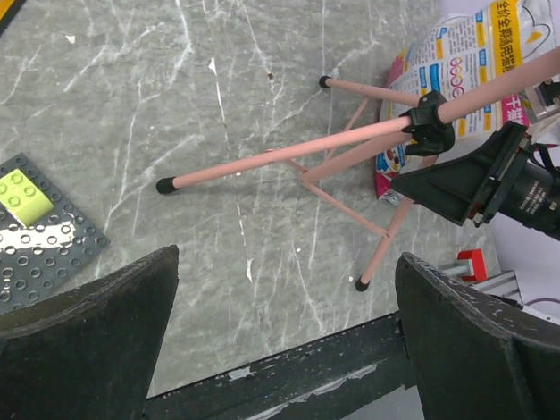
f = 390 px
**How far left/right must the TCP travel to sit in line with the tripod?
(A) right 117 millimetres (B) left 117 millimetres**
A

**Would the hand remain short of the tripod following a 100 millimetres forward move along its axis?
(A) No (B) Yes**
B

